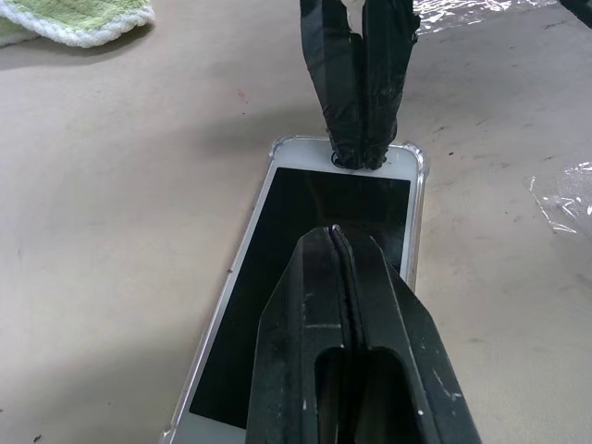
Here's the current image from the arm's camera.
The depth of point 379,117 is 12 cm.
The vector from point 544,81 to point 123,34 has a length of 22 cm.
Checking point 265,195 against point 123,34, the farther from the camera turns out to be point 123,34.
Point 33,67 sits 21 cm from the camera.
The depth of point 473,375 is 9 cm.
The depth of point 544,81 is 14 cm.
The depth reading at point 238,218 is 13 cm.
